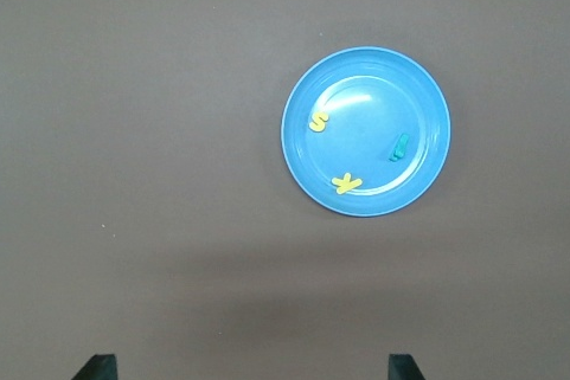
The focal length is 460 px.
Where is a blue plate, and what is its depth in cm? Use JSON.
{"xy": [369, 97], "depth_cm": 54.9}
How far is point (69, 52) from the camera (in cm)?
55.6
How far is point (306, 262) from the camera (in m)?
0.578
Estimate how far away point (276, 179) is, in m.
0.568
